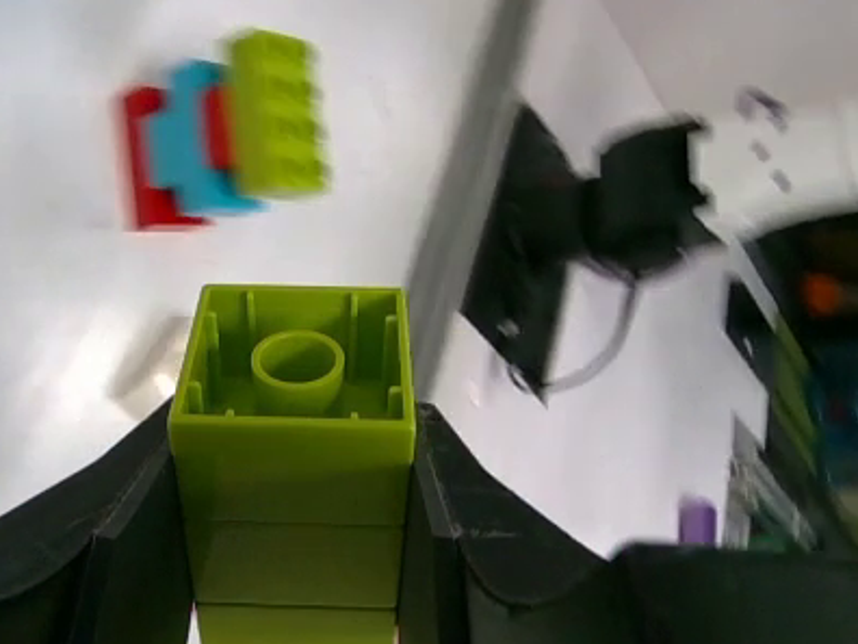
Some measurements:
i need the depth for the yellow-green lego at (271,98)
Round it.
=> around 33 centimetres
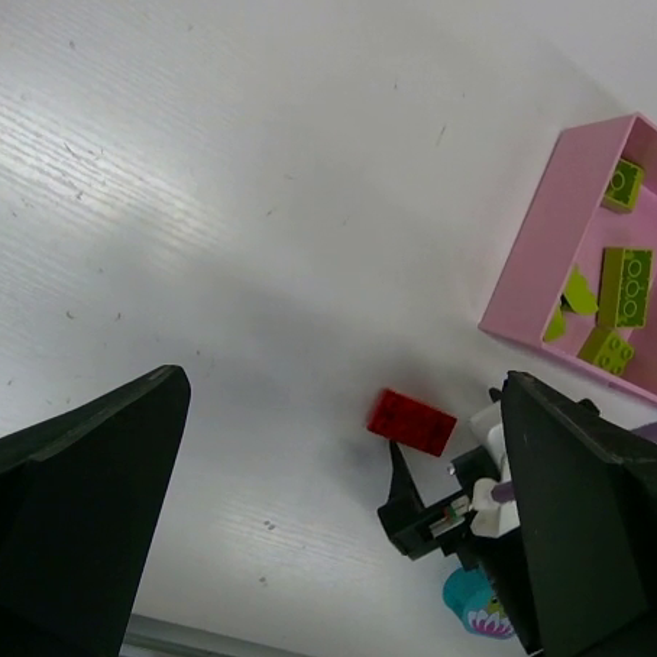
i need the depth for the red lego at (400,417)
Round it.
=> around 41 centimetres
